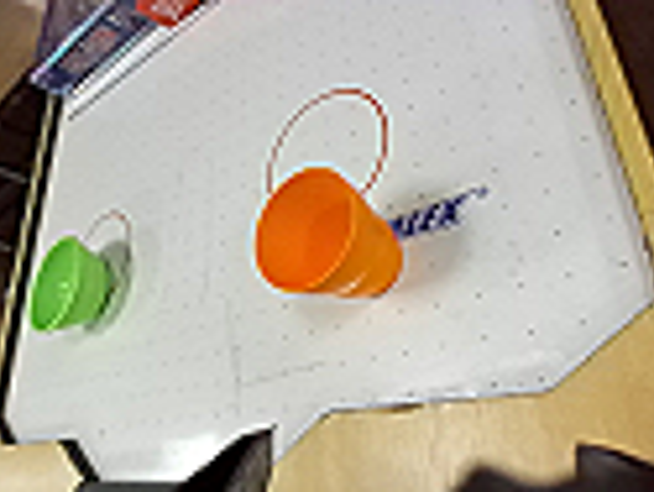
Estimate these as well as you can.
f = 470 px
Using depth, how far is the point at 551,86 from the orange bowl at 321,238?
About 177 mm

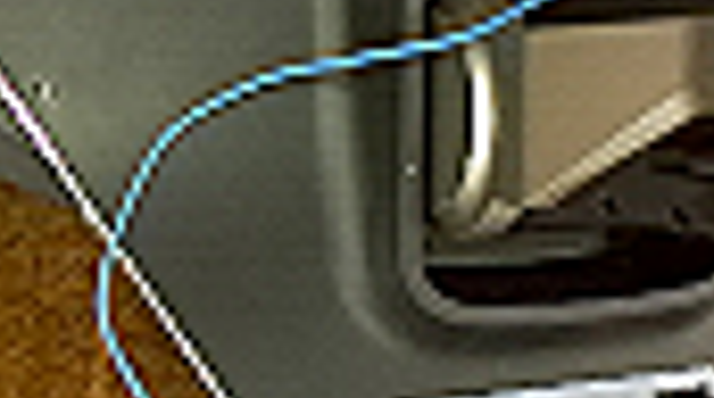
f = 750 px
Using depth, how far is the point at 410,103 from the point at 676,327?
About 231 mm

